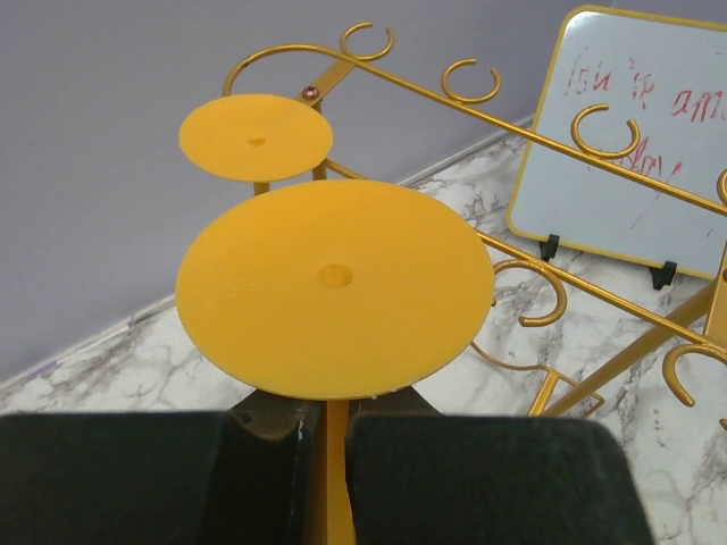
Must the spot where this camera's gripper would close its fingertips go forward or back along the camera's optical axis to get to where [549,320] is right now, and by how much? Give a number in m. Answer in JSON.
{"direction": "forward", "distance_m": 0.029}

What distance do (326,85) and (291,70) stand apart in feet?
0.685

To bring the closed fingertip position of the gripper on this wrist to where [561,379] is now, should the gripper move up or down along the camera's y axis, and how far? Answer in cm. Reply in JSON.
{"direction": "down", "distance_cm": 9.8}

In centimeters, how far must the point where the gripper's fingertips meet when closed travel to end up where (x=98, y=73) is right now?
32.9

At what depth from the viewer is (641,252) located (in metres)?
0.577

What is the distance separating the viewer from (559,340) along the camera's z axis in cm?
54.3

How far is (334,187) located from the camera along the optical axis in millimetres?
126

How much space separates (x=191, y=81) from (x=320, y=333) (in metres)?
0.380

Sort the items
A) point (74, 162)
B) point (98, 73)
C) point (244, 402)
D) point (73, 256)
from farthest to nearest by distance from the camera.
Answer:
point (73, 256), point (74, 162), point (98, 73), point (244, 402)

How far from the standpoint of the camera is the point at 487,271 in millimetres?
102

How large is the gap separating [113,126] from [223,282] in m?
0.355

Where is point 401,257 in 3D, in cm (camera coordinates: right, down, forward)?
(0.8, -0.5, 10.5)

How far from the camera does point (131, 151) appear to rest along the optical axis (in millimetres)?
403

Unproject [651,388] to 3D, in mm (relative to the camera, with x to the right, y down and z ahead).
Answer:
(329, 128, 510)

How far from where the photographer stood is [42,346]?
1.652 feet

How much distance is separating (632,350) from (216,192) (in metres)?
0.427

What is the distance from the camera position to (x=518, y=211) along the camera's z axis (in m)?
0.595

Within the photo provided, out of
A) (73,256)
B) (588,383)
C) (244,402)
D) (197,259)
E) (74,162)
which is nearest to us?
(244,402)

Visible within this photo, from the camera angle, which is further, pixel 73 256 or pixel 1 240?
pixel 73 256

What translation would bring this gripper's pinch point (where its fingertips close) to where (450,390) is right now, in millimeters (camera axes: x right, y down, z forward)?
(101, 108, 355)

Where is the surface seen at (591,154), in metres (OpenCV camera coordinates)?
(0.117, -0.064, 0.231)

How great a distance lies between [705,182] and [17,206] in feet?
2.405

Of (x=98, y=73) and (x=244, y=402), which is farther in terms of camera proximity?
(x=98, y=73)

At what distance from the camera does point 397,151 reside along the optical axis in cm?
64.6

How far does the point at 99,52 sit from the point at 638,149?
1.892 feet

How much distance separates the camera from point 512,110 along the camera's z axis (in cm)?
76.1

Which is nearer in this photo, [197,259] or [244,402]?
[244,402]
